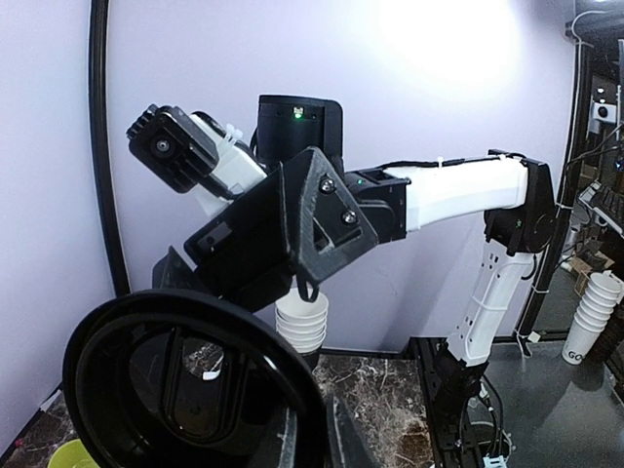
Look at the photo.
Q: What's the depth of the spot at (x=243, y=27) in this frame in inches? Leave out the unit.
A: 21
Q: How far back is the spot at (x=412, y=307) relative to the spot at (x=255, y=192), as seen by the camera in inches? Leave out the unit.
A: 20
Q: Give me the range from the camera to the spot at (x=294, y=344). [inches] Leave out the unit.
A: 22
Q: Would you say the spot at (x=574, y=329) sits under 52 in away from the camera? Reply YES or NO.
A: YES.
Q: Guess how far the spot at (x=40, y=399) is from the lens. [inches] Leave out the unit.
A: 18
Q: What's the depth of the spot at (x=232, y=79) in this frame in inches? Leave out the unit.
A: 23
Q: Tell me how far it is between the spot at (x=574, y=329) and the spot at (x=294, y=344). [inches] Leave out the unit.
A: 26
